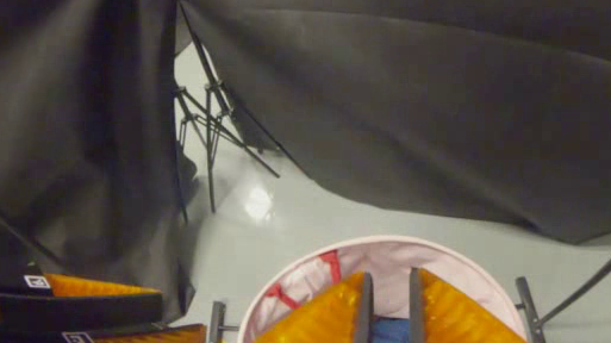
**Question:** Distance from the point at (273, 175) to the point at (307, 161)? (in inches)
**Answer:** 10 inches

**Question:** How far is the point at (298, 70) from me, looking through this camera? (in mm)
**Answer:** 709 millimeters

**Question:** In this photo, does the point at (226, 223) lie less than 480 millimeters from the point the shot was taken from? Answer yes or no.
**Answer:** No

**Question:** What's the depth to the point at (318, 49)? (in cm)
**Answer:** 64 centimeters

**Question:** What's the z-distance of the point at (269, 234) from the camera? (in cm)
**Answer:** 110 centimeters

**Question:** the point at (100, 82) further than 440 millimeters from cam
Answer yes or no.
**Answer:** Yes

